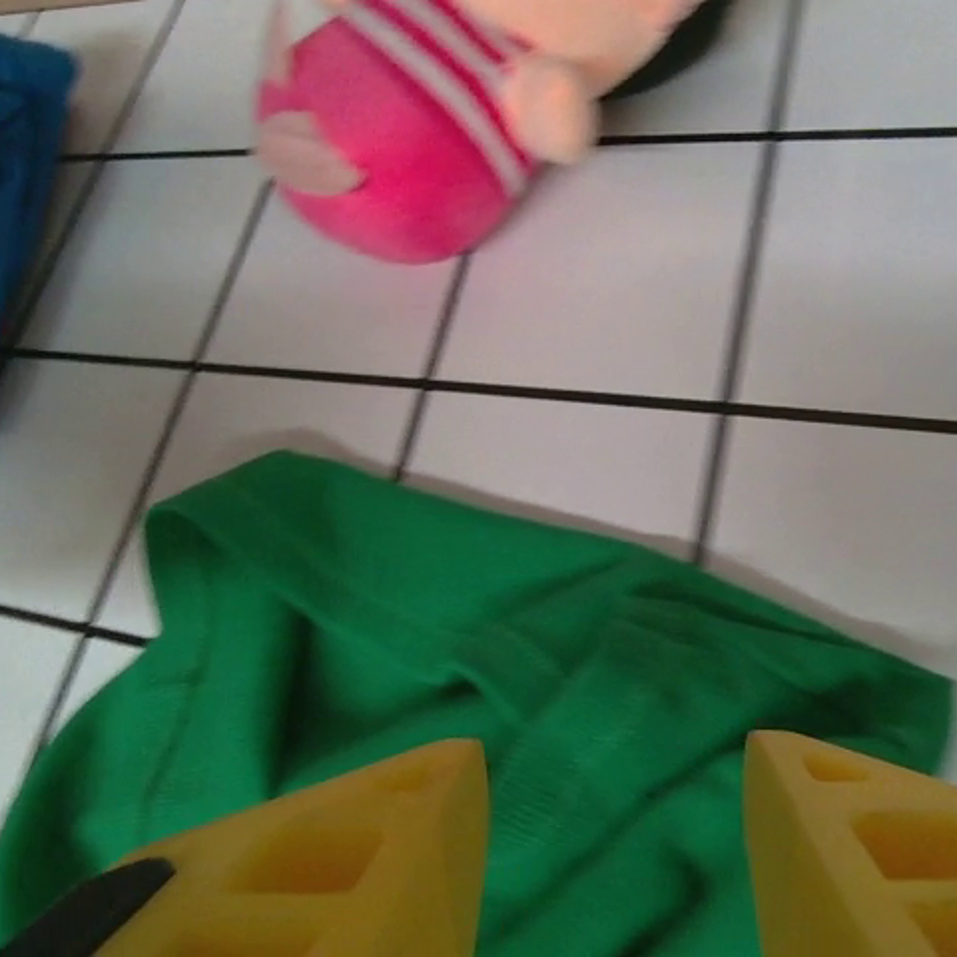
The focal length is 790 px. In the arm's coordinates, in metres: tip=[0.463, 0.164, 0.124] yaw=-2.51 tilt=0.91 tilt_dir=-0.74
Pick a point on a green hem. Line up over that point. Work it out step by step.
Green hem: at (457, 698)
Spot straight below the gripper: (715, 806)
Offset right in the image ≈ -0.068 m
Offset up in the image ≈ 0.029 m
Image right, in the arm's axes = (cos(yaw), sin(yaw)) = (cos(-2.51), sin(-2.51)) = (-0.807, -0.590)
Image up, in the arm's axes = (-sin(yaw), cos(yaw)) = (0.590, -0.807)
Move = offset right × image right + offset up × image up = -0.068 × (-0.807, -0.590) + 0.029 × (0.590, -0.807) = (0.072, 0.017) m
Goal = tip + move = (0.463, 0.164) + (0.072, 0.017) = (0.535, 0.181) m
Length of the move = √(0.072² + 0.017²) = 0.074 m
Lined up before the move (within 0.02 m)? 0.074 ≥ 0.02, so no
